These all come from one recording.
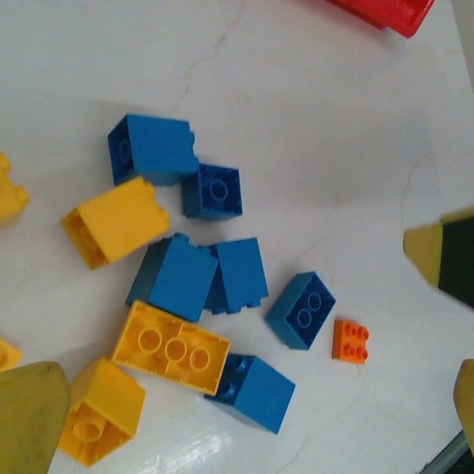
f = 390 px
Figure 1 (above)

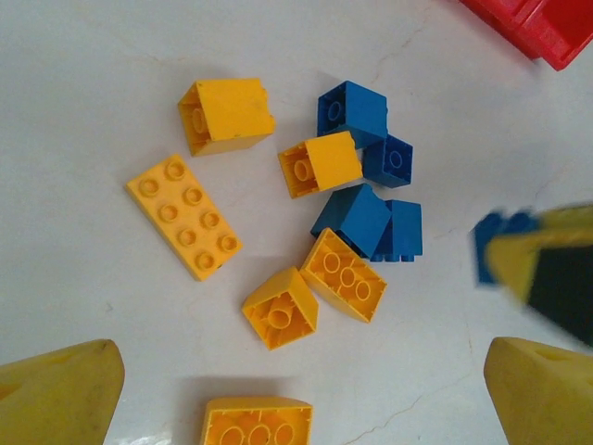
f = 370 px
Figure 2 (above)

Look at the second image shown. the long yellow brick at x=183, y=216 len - 63 mm
